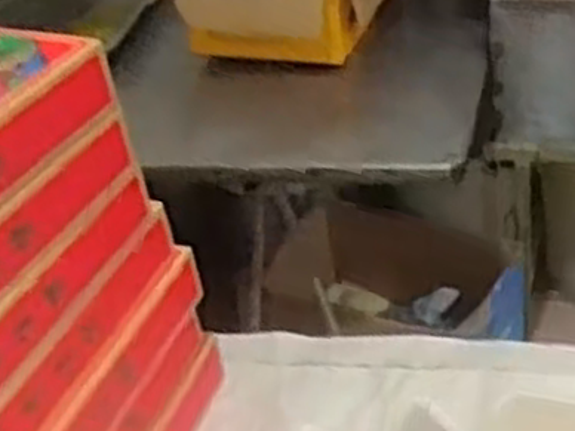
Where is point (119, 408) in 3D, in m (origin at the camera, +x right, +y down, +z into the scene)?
(-0.145, 0.173, 1.005)

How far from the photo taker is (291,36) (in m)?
1.77

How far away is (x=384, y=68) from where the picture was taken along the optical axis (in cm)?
206.9

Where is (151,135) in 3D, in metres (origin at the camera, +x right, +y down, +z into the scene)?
(-0.243, -0.148, 2.109)

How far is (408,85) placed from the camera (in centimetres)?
213.0

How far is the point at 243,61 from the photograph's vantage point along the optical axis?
6.087ft

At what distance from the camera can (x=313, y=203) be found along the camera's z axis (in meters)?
2.24

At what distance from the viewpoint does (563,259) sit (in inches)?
82.13

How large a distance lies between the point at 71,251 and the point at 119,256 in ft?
0.20

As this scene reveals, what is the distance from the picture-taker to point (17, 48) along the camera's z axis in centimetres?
94.1

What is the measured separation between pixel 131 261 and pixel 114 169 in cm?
8.8

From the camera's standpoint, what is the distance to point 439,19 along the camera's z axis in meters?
2.15

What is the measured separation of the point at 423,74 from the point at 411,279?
1.506 ft

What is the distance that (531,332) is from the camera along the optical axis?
2.16 metres

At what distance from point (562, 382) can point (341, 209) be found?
3.905 feet

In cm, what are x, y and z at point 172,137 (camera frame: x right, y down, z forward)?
(-20.5, -14.5, 210.2)
